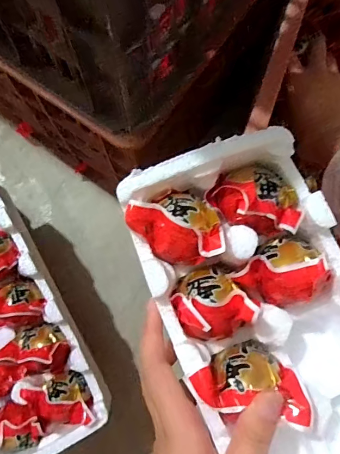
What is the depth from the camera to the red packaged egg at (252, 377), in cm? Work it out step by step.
Edge pixels: (190, 385), (302, 385)
Physical size across the line of sight ≈ 6.7 cm
Size in pixels = 302 − 190 = 112 px
Focal length ≈ 400 px
Distance from the camera = focal length × physical size / size in pixels = 400 × 6.7 / 112 = 23.9 cm
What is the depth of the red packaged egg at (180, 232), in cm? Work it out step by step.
Edge pixels: (125, 223), (222, 223)
Physical size across the line of sight ≈ 6.1 cm
Size in pixels = 222 − 125 = 97 px
Distance from the camera = focal length × physical size / size in pixels = 400 × 6.1 / 97 = 25.2 cm
